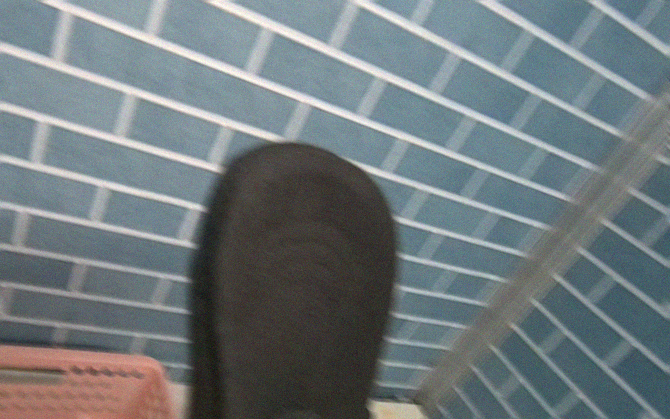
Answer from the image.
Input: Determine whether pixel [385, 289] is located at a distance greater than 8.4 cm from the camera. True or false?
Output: true
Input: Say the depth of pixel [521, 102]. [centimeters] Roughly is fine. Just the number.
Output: 61
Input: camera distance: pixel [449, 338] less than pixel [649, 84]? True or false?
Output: false
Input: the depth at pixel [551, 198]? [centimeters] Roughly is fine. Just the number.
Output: 71
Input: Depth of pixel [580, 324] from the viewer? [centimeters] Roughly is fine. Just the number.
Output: 70
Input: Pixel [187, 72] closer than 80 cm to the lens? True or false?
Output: true
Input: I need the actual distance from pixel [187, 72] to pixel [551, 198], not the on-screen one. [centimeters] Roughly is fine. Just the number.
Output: 49
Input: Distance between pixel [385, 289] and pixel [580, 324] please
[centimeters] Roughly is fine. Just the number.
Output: 62
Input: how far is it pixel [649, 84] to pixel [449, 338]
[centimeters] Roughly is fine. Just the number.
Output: 36
